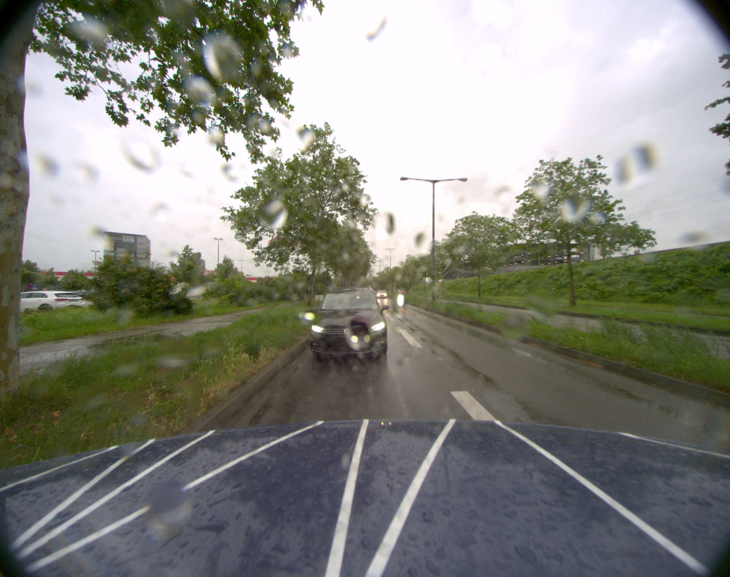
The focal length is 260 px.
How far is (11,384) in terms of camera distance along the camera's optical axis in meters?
2.65

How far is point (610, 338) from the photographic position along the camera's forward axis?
612 centimetres

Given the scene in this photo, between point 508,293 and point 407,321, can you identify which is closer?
point 407,321

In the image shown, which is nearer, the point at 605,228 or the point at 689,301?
the point at 605,228

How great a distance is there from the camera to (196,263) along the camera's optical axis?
27784 millimetres

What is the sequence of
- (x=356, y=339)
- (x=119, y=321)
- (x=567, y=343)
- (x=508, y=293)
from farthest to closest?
1. (x=508, y=293)
2. (x=119, y=321)
3. (x=567, y=343)
4. (x=356, y=339)

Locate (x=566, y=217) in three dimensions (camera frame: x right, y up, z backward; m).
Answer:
(12.78, 4.75, -16.39)

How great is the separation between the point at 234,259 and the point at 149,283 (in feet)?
76.7

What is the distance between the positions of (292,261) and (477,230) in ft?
73.3

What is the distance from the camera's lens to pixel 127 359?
4797mm

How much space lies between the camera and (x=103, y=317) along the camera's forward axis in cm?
1135

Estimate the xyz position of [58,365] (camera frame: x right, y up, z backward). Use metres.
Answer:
(-4.78, -1.14, -3.98)

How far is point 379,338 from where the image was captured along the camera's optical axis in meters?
5.53

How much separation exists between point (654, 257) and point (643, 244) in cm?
1984

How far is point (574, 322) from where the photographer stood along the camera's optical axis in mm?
12778

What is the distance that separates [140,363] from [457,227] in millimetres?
35722

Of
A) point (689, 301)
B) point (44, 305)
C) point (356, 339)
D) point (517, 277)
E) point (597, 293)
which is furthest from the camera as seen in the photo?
point (517, 277)

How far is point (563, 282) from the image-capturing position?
36379 millimetres

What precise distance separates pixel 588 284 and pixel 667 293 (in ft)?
28.3

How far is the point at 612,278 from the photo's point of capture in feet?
94.7

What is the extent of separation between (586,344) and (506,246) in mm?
30193

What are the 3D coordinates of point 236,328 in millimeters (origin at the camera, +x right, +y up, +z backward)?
(-5011, -1452, -9899)

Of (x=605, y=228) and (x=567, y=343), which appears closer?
(x=567, y=343)
